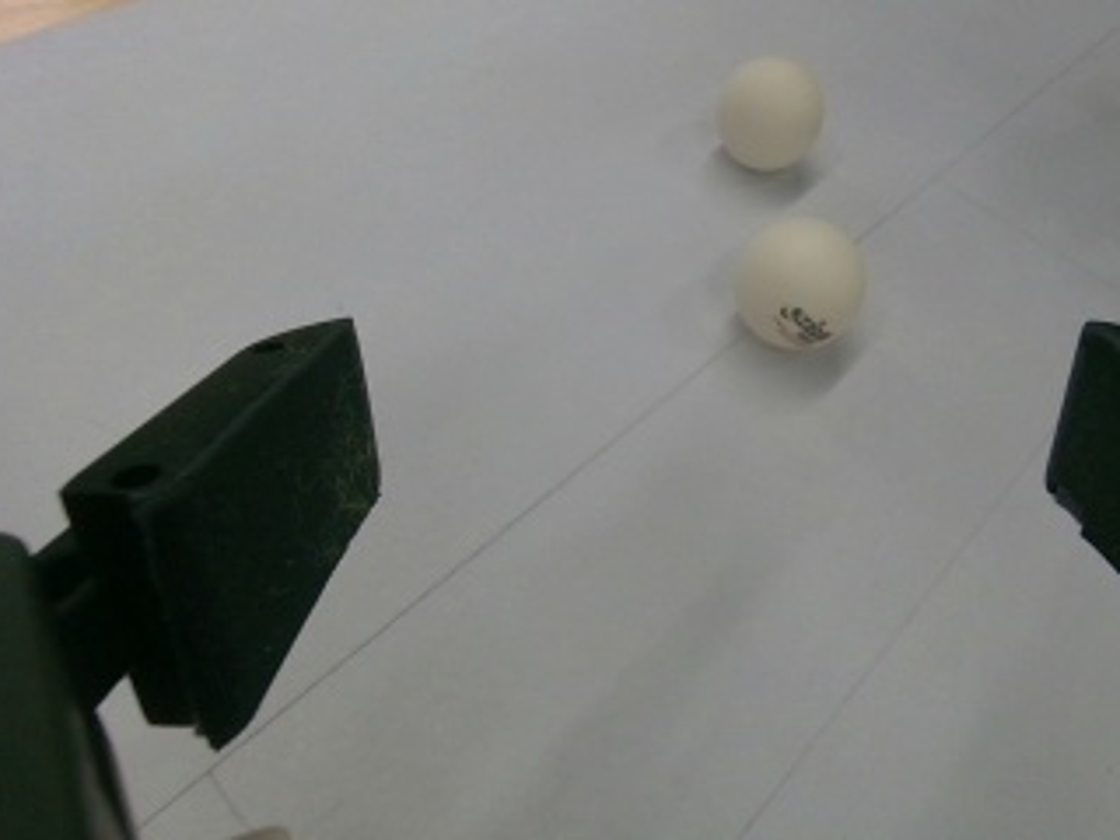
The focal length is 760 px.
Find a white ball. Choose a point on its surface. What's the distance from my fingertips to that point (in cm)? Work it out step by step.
Where the fingertips would meet: pixel (698, 387), depth: about 10.8 cm
White ball: pixel (771, 110), depth: about 26.6 cm
Forward = object depth - fingertip depth = 26.6 - 10.8 = 15.8 cm
Right of the fingertips: about 3.3 cm
Down from the fingertips: about -10.4 cm
Straight-line distance = sqrt(forward^2 + right^2 + down^2) = sqrt(15.8^2 + 3.3^2 + (-10.4)^2) = 19.2 cm
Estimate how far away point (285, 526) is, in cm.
7.6
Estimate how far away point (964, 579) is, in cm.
20.6
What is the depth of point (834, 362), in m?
0.244
